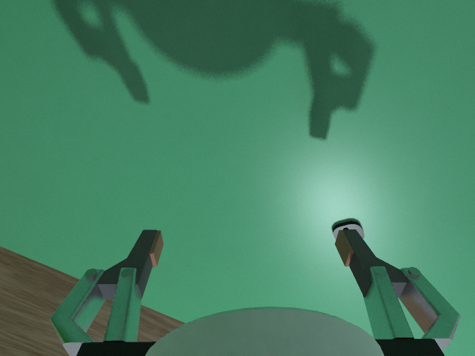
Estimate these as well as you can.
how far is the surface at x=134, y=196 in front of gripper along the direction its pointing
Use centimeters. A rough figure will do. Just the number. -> 8
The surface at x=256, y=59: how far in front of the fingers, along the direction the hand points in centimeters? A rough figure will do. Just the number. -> 5
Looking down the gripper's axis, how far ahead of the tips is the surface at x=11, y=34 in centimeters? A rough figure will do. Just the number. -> 8
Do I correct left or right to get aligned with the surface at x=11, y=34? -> left
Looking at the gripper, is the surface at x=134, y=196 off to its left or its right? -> left
